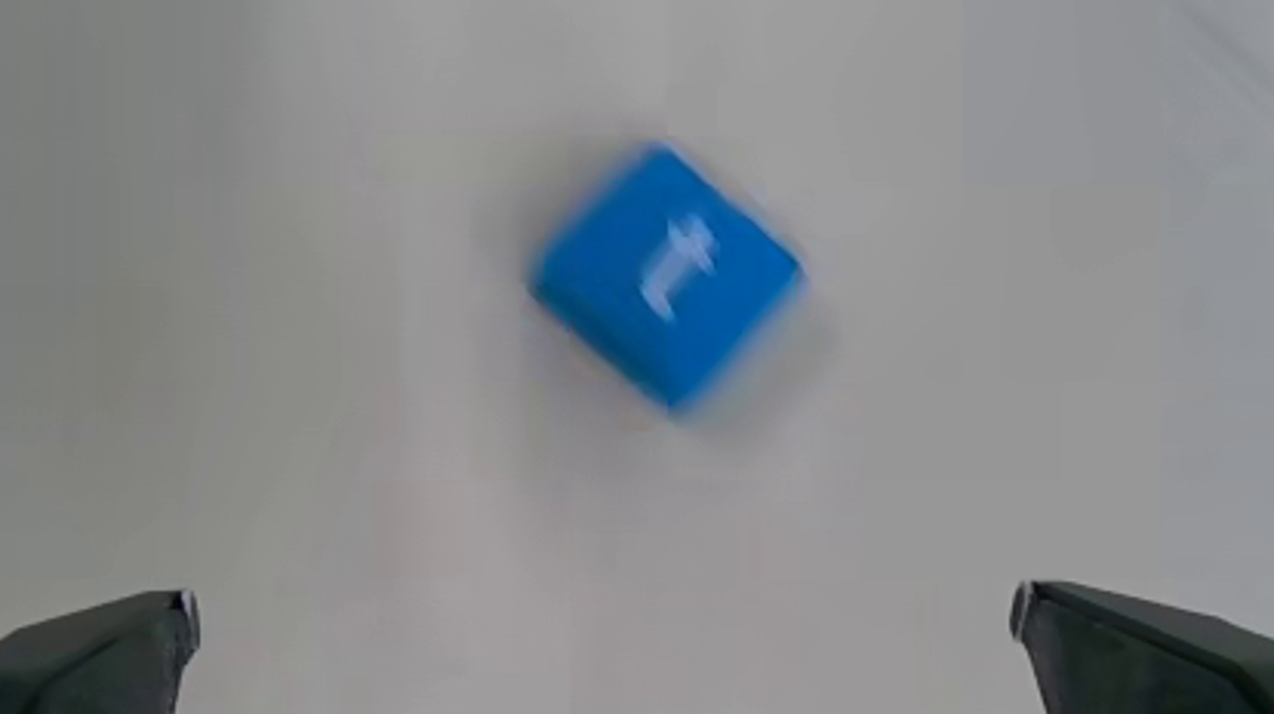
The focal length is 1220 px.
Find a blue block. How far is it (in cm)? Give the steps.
Location: (663, 275)
Edges: (589, 210), (740, 342)
Size in pixels = sqrt((740 - 589)^2 + (342 - 210)^2) = 201 px
True size: about 3.1 cm
Distance from the camera = focal length * true size / size in pixels = 1220 * 3.1 / 201 = 18.8 cm
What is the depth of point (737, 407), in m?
0.184
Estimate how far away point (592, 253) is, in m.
0.181
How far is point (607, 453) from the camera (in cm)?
18.0
